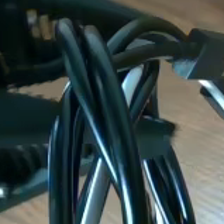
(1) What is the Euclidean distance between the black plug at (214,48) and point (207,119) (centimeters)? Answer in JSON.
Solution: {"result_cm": 13.7}
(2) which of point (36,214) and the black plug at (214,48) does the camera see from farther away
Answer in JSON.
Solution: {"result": "point (36,214)"}
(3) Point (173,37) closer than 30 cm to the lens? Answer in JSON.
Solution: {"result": true}
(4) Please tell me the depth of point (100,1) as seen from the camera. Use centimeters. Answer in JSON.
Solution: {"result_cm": 16.9}
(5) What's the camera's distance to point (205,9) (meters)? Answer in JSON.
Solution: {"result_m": 0.310}
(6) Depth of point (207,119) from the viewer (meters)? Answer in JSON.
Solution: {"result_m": 0.297}
